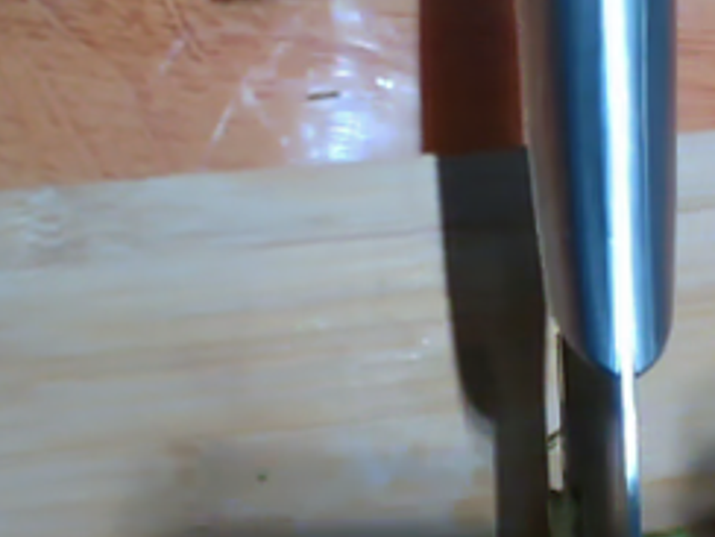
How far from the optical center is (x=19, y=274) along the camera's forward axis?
0.906ft

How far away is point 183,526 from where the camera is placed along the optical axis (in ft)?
0.90

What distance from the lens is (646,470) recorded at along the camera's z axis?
0.912 ft

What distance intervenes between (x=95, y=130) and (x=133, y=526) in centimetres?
8.8

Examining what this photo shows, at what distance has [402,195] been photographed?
11.11 inches

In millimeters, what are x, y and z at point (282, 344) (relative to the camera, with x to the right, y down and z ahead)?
(-16, 16, 278)

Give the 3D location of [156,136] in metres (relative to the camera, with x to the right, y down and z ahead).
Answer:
(-0.044, -0.029, 0.298)

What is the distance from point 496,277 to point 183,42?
0.287ft

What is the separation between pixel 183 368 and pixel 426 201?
2.45 inches

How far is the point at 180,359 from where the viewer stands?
0.28 m

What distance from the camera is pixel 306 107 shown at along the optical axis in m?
0.30

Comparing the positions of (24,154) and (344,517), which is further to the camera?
(24,154)

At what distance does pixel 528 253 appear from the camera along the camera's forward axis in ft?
0.93

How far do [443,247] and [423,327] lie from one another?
0.02m

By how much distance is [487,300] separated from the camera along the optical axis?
11.07 inches

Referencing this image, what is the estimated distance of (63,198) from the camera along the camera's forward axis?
0.28 m

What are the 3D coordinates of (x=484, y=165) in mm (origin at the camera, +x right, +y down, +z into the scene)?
(27, -22, 284)

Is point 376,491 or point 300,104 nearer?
point 376,491

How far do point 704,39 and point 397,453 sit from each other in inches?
4.66

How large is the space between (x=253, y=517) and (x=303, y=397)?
2.7 cm

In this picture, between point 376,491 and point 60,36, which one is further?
point 60,36
